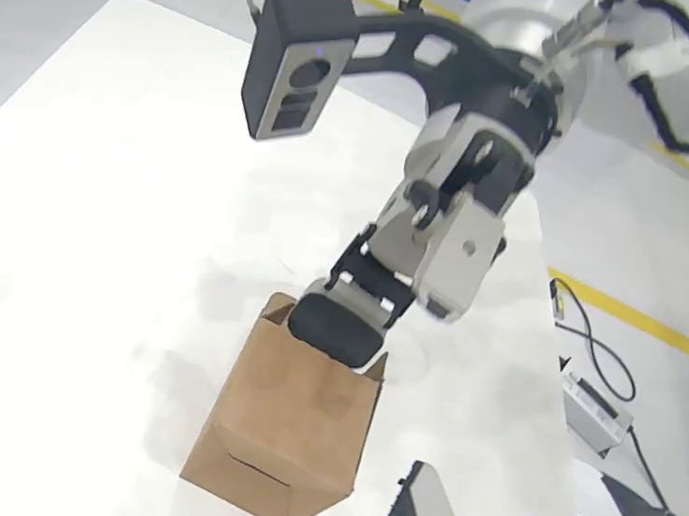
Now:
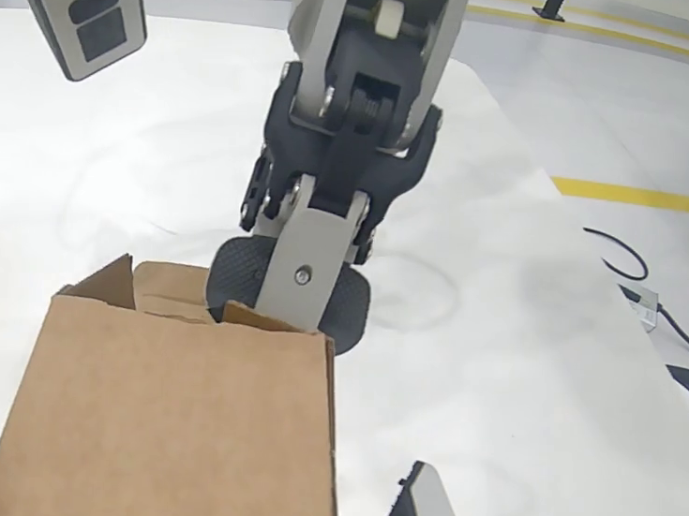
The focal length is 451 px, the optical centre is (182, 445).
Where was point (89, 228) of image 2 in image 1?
[238, 251]
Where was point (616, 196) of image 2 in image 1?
[635, 322]
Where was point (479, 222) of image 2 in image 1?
[489, 330]
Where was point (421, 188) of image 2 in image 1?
[460, 293]
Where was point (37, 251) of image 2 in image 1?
[202, 257]
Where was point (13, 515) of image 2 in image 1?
[244, 419]
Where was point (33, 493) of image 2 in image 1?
[252, 413]
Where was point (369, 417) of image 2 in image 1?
[377, 433]
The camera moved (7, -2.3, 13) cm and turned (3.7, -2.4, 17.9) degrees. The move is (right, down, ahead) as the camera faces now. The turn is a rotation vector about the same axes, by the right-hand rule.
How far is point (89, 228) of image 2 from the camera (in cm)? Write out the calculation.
Match in image 1: (238, 251)
Lens distortion: small
Corrected for the turn = (238, 251) rotated by (-3.7, 2.4, -17.9) degrees = (199, 273)
Disparity in x = 199 - 89 = 110 px
Pixels from centre = 199 - 182 = 17 px
Depth = (focal length * move right - pixels from centre * move ahead) / disparity = (451 * 7 - 17 * 13) / 110 = (3157 - 221) / 110 = 2936 / 110 = 26.7 cm
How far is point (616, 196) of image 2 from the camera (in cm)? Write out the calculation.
Match in image 1: (635, 322)
Lens distortion: too large to triangulate
Depth by eye ~ 134.8 cm
